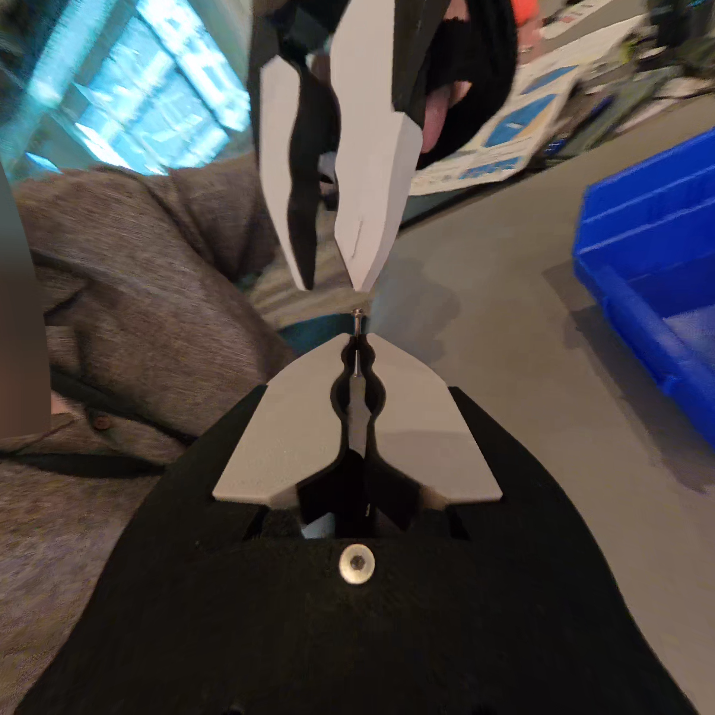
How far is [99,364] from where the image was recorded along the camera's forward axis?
23.5 centimetres

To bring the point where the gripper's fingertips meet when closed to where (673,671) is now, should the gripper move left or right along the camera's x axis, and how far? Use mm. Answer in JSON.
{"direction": "right", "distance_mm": 155}

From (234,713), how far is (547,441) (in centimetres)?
25.7

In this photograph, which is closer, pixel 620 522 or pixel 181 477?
pixel 181 477

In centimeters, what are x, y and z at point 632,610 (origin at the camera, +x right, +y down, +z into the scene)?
(15.1, 13.9, 16.4)

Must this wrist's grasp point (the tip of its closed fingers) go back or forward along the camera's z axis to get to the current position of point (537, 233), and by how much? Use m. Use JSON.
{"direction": "forward", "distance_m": 0.233}

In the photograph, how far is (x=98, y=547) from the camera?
0.188 m

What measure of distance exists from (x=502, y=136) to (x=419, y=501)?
73.5 centimetres

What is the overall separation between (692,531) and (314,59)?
1.020 feet

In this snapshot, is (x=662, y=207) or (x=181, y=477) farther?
(x=662, y=207)

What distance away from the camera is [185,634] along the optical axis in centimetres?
4.2

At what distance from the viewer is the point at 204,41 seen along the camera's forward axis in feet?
11.805

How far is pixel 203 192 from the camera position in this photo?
33.3 cm

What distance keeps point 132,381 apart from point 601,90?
797mm

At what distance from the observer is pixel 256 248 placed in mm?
399

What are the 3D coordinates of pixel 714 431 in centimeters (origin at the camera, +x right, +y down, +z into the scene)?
(19.2, 4.0, 16.1)

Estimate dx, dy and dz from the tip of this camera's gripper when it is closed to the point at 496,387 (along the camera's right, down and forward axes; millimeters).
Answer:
(132, 37, 139)

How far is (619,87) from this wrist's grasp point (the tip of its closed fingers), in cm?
70.1

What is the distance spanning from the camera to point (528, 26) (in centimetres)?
113.1

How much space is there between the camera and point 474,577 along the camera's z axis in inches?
1.91

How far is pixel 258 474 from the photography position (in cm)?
6.8

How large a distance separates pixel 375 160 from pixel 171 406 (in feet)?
0.798

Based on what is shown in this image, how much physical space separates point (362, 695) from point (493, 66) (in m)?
0.177

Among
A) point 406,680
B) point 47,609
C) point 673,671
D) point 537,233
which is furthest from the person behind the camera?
point 537,233

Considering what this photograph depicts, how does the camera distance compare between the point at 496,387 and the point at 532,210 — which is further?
the point at 532,210

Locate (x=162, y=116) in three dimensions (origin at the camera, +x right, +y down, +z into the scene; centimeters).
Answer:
(-258.4, -320.1, 397.6)

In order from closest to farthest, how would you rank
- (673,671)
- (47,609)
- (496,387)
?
(673,671) → (47,609) → (496,387)
